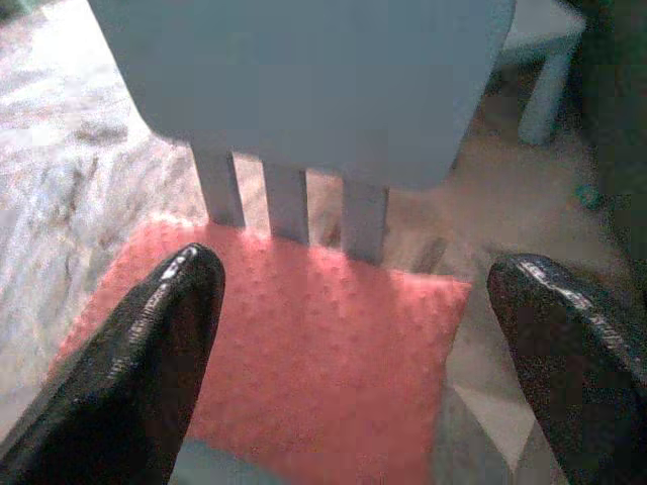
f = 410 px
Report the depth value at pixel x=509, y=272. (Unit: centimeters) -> 9.2 centimeters.
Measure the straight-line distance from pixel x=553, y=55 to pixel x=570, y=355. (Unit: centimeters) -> 97.3 centimeters.
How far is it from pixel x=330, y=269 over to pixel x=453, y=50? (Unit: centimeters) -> 24.0 centimeters.
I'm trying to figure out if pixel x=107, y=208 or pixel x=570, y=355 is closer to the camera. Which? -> Pixel x=570, y=355.
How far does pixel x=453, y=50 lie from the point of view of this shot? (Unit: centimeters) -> 28.5 centimeters.
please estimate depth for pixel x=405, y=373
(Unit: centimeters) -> 36.6 centimeters.
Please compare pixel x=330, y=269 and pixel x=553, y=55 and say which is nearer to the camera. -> Pixel x=330, y=269.
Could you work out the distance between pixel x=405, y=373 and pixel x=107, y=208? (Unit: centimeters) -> 97.6 centimeters.
